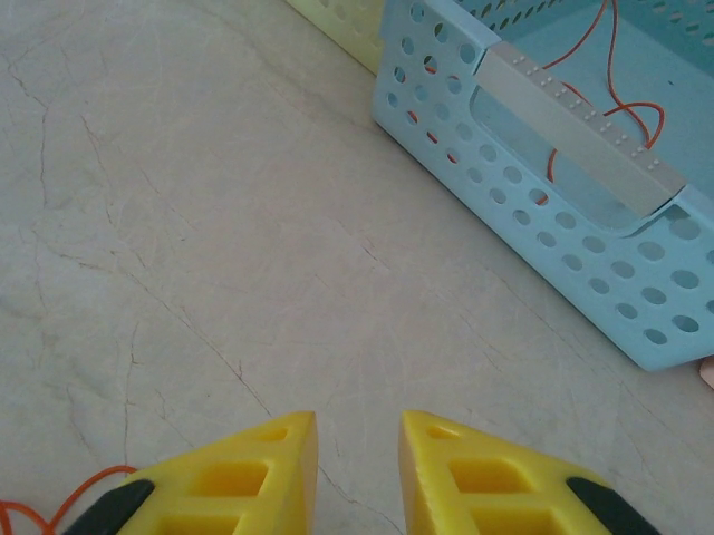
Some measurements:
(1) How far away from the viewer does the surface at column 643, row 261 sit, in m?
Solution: approx. 0.165 metres
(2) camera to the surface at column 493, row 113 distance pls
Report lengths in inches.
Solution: approx. 10.5 inches
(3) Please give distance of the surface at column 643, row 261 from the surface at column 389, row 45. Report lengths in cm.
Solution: approx. 14.2 centimetres
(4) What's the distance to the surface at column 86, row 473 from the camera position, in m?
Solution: approx. 0.142 metres
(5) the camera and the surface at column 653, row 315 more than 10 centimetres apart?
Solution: yes
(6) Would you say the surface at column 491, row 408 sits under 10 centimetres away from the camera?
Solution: no
